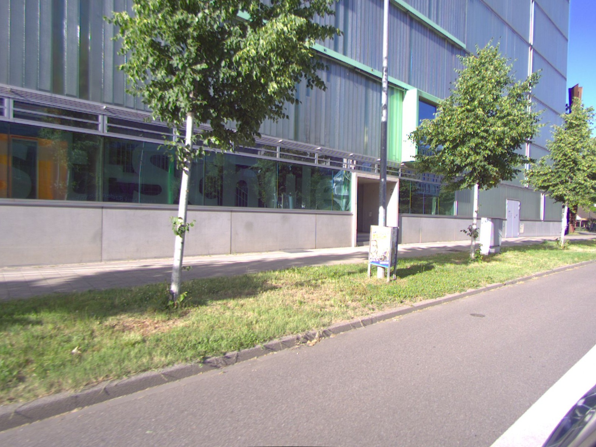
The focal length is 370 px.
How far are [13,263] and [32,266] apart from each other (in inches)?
17.1

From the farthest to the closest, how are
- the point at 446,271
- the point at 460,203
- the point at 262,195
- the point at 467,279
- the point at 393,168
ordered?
the point at 262,195 → the point at 460,203 → the point at 393,168 → the point at 446,271 → the point at 467,279

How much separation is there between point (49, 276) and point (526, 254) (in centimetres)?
1525

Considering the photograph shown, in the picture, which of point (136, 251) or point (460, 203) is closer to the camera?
point (136, 251)

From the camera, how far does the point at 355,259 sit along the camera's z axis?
438 inches

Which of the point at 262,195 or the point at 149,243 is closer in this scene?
the point at 149,243

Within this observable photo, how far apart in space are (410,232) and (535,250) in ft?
17.0

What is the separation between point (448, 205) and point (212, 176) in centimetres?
4655

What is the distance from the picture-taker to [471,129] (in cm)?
1091

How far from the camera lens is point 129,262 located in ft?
29.9

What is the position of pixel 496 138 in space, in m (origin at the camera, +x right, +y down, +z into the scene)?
(5.74, -2.37, 10.78)

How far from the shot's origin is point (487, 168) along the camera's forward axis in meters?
11.2

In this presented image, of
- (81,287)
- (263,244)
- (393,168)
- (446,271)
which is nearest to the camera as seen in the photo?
(81,287)

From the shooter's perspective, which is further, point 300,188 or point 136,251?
point 300,188

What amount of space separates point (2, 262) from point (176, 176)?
4679 millimetres

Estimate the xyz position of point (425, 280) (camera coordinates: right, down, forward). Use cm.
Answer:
(284, 122, 834)

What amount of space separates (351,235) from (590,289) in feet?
27.5

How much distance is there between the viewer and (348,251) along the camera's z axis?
1318cm

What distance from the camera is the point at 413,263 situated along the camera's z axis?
11.0m

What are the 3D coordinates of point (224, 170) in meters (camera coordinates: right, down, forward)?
(-12.46, -8.69, 62.41)

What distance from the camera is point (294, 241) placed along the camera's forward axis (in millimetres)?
13441

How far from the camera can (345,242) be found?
50.2 feet

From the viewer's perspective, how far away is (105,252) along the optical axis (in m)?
9.29
